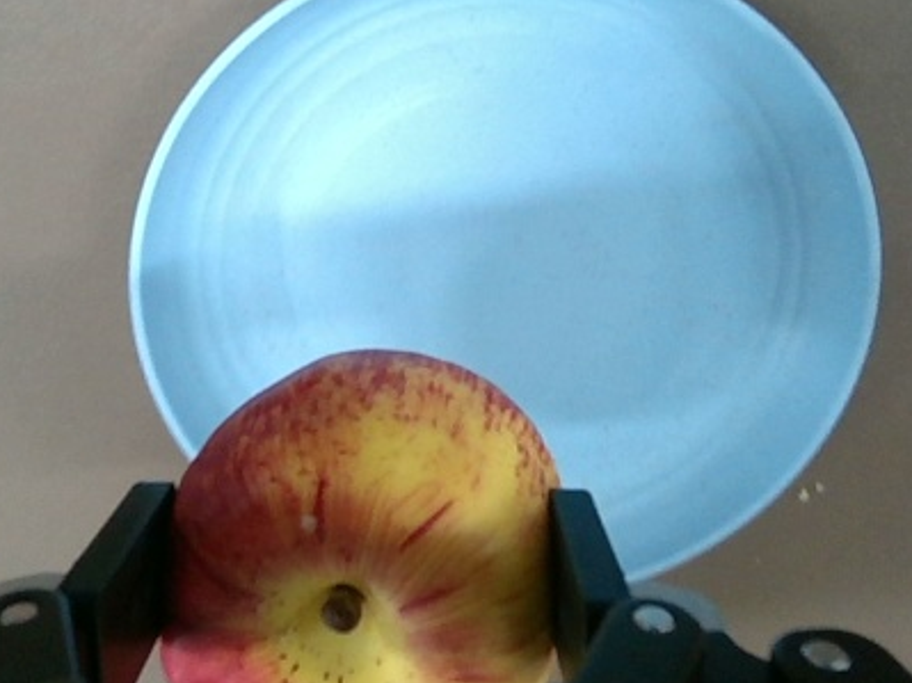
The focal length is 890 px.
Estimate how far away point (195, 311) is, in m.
0.255
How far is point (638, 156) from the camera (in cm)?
24.3
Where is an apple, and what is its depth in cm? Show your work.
Location: (364, 489)
Opposite edges: (174, 557), (547, 557)
Size in pixels = 547 - 174 = 373 px
True size ≈ 5.9 cm
Depth = focal length × true size / size in pixels = 890 × 5.9 / 373 = 14.1 cm
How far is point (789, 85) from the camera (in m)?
0.219
